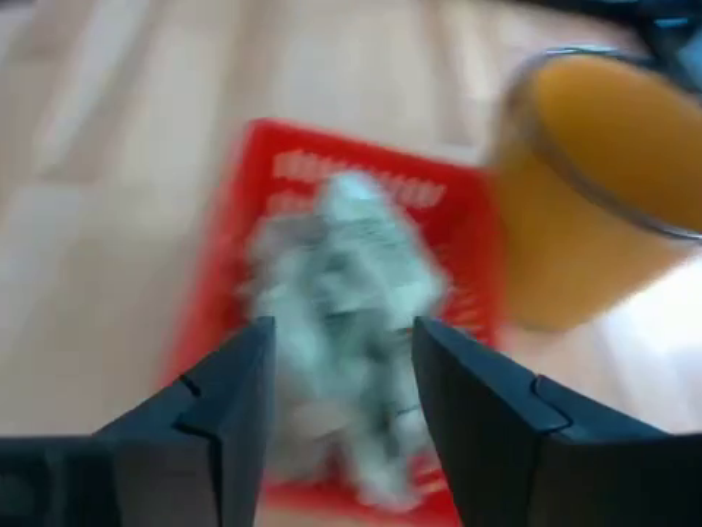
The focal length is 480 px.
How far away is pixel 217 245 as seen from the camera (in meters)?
0.17

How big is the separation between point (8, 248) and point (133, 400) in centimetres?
9.6

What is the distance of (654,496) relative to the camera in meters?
0.04

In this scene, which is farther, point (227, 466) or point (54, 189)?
point (54, 189)

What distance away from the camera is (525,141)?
0.19 metres

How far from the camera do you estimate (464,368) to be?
0.267 feet

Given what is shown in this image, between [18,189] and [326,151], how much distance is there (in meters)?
0.15

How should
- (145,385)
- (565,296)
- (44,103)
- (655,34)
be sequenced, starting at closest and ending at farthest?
(145,385), (565,296), (44,103), (655,34)

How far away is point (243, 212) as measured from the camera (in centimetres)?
21.6

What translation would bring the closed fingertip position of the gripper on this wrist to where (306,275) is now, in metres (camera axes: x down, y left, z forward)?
(-0.014, 0.018, 0.068)

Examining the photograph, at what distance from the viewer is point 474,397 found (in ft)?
0.26

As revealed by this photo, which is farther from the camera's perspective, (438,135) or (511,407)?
(438,135)

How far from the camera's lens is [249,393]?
0.246 ft

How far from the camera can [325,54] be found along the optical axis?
33.9cm

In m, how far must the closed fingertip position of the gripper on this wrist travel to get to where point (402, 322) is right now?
0.07

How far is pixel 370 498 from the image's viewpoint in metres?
0.14

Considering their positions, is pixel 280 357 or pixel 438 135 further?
pixel 438 135

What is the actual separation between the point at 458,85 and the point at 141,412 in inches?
13.68

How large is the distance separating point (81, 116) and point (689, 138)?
0.31m

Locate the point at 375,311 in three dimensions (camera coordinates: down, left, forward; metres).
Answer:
(0.017, -0.008, 0.176)

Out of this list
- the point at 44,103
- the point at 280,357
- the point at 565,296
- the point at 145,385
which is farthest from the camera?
the point at 44,103

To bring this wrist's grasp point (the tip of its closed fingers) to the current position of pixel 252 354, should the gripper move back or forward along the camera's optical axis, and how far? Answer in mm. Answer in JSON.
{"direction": "back", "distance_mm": 27}

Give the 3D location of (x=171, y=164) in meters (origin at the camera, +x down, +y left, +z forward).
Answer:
(-0.054, 0.099, 0.254)

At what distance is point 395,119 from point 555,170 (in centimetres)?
15.7

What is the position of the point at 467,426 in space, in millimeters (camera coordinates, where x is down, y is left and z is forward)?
(27, -19, 81)

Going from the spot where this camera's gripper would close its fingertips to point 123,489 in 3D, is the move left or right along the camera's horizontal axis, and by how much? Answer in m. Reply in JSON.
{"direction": "left", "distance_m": 0.018}

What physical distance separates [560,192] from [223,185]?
0.17 m
